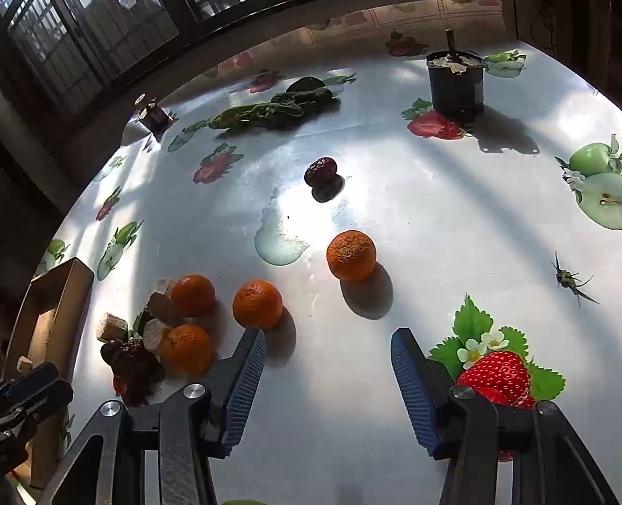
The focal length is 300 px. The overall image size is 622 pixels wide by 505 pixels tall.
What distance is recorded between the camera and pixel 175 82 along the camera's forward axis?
114.8 centimetres

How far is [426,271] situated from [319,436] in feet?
0.385

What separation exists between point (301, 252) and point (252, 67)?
19.59 inches

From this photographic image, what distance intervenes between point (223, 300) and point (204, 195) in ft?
0.495

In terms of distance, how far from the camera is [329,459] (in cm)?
13.0

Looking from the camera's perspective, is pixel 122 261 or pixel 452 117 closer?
pixel 452 117

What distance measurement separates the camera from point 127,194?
43.0 centimetres

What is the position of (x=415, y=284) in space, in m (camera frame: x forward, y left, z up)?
(0.173, -0.063, -0.019)

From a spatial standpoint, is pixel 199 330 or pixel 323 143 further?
pixel 323 143

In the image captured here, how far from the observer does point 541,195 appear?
0.565ft

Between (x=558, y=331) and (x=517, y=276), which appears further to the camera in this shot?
(x=517, y=276)

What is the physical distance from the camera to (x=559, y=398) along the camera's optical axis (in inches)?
3.94

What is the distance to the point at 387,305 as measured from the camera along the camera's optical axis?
172 mm

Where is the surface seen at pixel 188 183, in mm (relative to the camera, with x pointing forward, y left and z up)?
(353, 158, 88)

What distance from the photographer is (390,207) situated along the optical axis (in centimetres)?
21.6

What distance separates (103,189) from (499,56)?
2.529 ft

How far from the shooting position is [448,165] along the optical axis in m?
0.221
